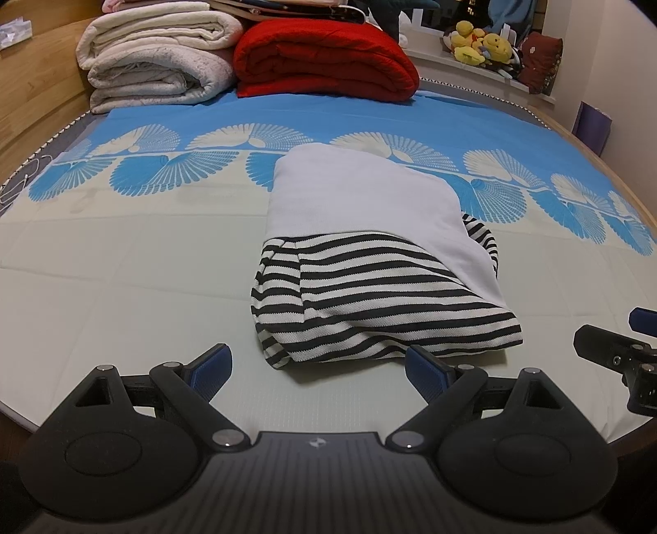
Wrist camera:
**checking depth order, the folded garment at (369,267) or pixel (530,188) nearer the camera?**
folded garment at (369,267)

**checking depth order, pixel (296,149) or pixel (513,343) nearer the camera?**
pixel (513,343)

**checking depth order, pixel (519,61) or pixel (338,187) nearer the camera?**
pixel (338,187)

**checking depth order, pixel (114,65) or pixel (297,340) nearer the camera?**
pixel (297,340)

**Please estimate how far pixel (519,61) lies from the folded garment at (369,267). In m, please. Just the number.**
1.702

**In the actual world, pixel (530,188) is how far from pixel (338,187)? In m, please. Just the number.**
0.525

